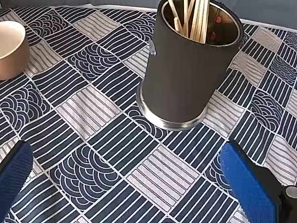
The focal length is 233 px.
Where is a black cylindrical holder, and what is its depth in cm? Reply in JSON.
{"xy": [186, 73], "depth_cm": 25.3}
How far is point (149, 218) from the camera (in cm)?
25.0
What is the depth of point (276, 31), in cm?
52.0
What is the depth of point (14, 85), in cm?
36.5
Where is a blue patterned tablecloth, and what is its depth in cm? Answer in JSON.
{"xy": [110, 194], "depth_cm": 26.8}
